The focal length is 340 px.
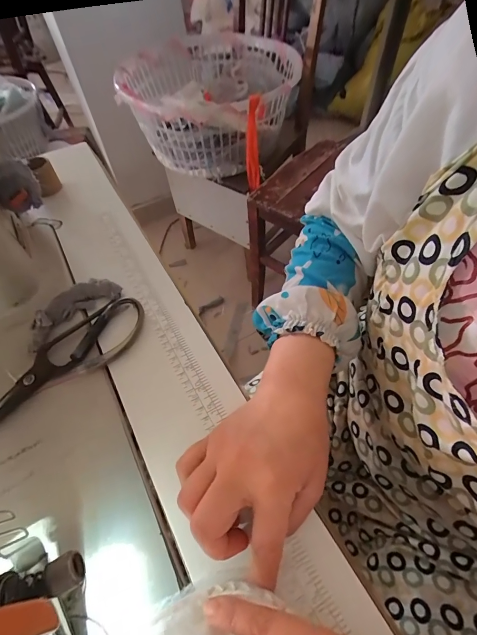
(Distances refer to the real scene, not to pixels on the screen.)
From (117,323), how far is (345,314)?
0.776 ft

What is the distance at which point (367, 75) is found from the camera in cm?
171.9

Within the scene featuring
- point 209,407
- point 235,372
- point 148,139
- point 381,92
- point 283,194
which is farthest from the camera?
point 381,92

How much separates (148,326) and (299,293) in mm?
161

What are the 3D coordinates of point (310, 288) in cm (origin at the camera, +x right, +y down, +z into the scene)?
(6.6, -2.7, 30.9)

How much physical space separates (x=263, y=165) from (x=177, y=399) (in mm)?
834

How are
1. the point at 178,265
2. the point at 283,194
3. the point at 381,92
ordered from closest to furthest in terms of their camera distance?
the point at 283,194, the point at 178,265, the point at 381,92

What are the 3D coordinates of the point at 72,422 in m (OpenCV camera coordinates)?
(-0.147, 0.093, 0.297)

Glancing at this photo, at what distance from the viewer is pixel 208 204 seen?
1.144 meters

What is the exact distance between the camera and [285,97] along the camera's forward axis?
0.866 metres

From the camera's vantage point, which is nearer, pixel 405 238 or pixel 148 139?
pixel 405 238

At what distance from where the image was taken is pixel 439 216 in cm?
22.5

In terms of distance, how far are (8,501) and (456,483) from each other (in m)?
0.342

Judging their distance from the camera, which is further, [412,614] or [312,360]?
[412,614]

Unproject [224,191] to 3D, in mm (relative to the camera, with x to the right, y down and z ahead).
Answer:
(-46, -415, 1106)

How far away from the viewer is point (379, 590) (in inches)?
14.90

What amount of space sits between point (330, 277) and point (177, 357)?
0.168 m

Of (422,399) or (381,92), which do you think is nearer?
(422,399)

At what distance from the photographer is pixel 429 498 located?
332 mm

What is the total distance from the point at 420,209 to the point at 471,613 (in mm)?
393

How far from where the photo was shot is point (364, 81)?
1.732m

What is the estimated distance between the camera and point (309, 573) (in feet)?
0.747

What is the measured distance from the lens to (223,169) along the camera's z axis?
36.77 inches
